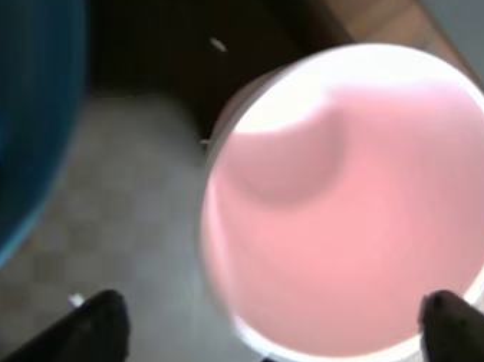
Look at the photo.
What depth would a depth sensor at the camera report for the pink-inside cup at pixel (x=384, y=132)?
1. 245 millimeters
2. 51 millimeters
3. 86 millimeters
4. 145 millimeters
4.
What lateral offset do the fingertips have to make up to be aligned with the pink-inside cup?
1. right by 34 millimeters
2. left by 34 millimeters
1.
vertical offset, wrist-cam image, gripper line to the pink-inside cup
up by 13 millimeters
